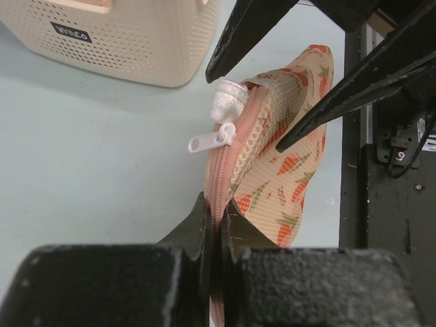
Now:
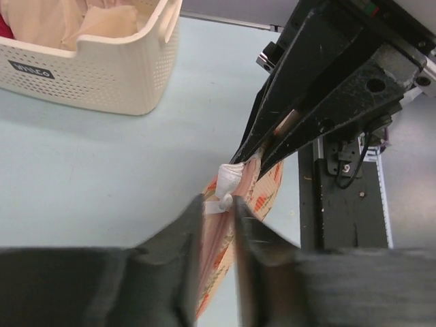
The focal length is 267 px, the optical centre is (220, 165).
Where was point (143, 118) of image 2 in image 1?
[177, 91]
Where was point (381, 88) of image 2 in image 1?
moved
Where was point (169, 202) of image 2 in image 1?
[196, 177]
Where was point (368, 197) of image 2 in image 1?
[427, 191]
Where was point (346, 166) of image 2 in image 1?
[400, 154]
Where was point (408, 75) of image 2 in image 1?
moved
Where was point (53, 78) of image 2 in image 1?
[90, 41]
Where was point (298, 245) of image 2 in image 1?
[336, 238]
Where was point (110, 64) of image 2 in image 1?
[144, 22]
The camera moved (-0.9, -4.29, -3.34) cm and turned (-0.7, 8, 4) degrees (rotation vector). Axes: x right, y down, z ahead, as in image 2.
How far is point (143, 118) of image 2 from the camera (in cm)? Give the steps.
Match in image 1: (177, 91)
Lens distortion: small
Without the rotation = (177, 91) rotated by (0.7, -8, -4) degrees = (132, 89)
Parallax in y = 89 - 118 = -29 px
Pixels from centre = 89 - 165 = -76 px
Depth = (focal length * move down - pixels from centre * move ahead) / parallax = (267 * (-4.29) - (-76) * (-3.34)) / (-29) = (-1145.43 - 253.84) / (-29) = -1399.27 / (-29) = 48.3 cm
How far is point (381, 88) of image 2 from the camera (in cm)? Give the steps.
Match in image 1: it moved, so can't triangulate
Depth by eye ≈ 11.8 cm
